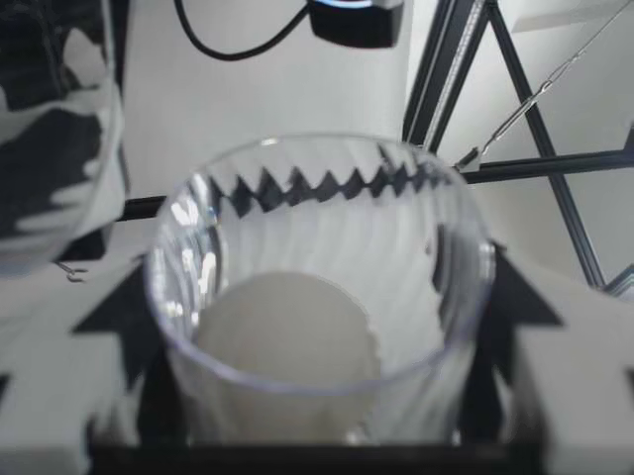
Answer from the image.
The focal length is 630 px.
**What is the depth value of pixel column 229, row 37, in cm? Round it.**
Around 80 centimeters.

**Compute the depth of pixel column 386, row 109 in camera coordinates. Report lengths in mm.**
840 millimeters.

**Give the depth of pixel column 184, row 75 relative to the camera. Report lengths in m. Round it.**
I'd estimate 0.82 meters.

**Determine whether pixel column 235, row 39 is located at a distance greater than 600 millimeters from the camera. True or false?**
True.

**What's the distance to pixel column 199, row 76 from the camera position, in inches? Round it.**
It's about 32 inches away.

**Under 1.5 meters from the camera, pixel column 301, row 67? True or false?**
True.

